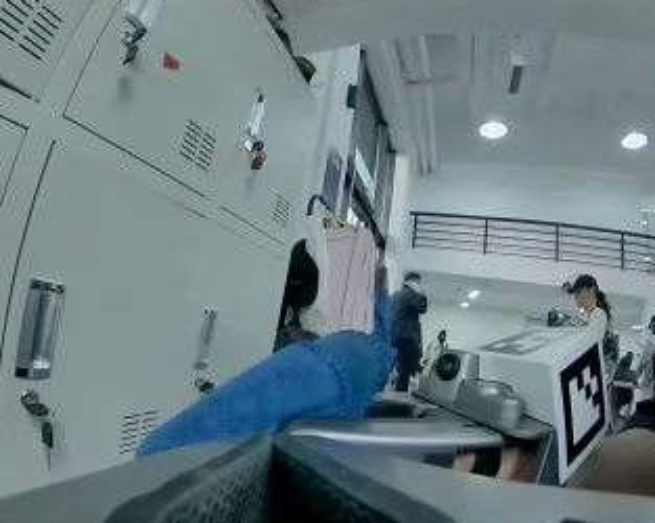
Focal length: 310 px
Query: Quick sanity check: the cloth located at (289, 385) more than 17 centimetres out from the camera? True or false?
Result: false
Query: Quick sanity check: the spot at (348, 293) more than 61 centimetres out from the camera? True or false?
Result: true
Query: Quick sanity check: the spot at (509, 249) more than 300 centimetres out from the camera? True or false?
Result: true
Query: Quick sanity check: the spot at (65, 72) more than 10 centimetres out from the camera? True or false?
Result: true
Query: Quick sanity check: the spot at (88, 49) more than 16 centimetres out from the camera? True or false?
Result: true
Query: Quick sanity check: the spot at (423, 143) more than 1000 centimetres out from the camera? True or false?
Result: false
